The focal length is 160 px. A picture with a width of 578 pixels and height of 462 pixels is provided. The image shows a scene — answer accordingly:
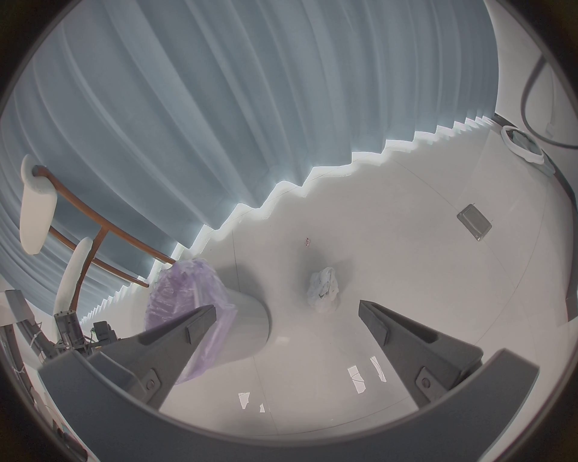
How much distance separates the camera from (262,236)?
1.947 feet

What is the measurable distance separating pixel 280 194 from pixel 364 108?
51.0cm

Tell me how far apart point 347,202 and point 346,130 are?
0.909 feet

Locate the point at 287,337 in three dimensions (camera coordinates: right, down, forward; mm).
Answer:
(-3, 283, 362)

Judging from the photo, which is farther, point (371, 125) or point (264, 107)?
point (371, 125)

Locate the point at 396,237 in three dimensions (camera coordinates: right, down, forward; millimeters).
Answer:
(331, 19, 418)

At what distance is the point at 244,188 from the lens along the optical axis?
0.548 meters

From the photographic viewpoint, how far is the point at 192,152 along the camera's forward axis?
454 millimetres

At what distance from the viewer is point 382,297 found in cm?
34.3

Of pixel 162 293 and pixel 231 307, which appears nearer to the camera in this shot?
pixel 231 307

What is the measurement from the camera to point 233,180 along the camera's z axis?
0.536m

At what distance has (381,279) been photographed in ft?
1.214

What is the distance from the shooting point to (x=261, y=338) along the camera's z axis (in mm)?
347

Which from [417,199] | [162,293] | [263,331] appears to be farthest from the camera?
[417,199]

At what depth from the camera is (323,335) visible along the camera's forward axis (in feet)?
1.112

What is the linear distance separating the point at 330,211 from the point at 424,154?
597 millimetres

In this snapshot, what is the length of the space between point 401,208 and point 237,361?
709mm

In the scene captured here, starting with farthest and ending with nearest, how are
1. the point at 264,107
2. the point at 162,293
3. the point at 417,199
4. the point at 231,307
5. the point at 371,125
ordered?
the point at 371,125, the point at 417,199, the point at 264,107, the point at 162,293, the point at 231,307

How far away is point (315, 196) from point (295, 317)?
0.453 m

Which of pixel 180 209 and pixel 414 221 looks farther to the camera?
pixel 180 209

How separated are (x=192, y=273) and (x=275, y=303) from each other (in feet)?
0.835

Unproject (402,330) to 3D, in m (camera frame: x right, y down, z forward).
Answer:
(0.052, 0.046, 0.054)

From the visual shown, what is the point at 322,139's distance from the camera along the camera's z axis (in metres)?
0.549
